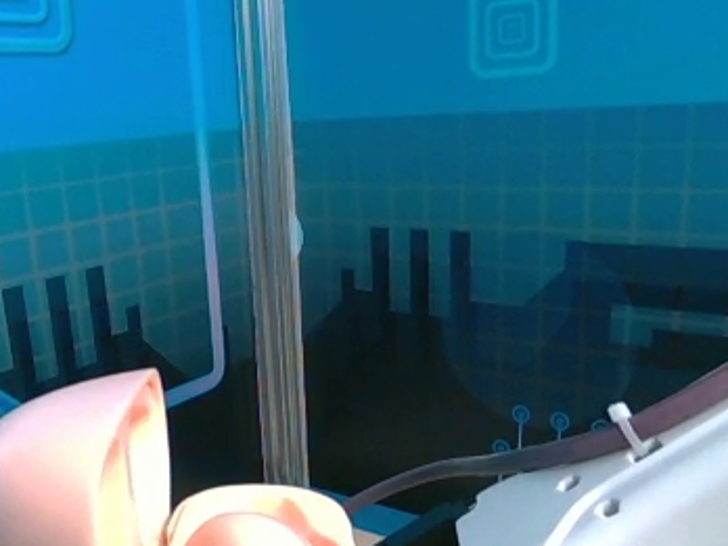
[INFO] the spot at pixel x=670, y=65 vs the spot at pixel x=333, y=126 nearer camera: the spot at pixel x=670, y=65
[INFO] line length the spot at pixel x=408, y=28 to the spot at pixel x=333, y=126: 12 cm
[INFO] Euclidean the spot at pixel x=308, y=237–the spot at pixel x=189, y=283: 14 cm
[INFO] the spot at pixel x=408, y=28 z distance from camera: 77 cm
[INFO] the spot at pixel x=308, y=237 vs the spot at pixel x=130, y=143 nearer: the spot at pixel x=130, y=143
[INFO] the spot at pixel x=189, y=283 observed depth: 80 cm
